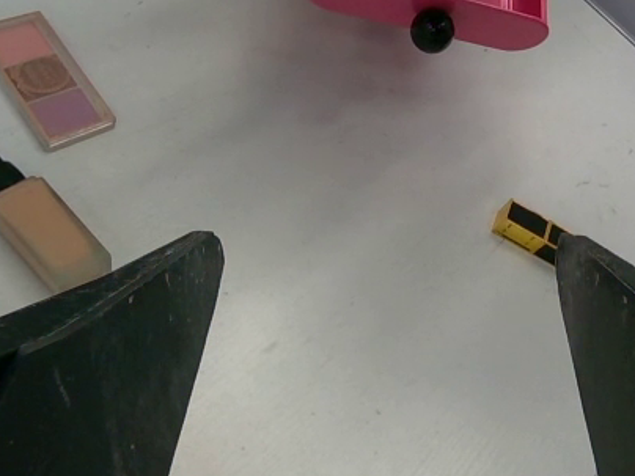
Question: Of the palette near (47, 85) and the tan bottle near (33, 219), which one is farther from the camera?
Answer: The palette

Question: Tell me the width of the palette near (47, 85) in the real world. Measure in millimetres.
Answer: 48 millimetres

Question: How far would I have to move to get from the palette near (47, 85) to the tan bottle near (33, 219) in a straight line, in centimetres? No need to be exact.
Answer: 12 centimetres

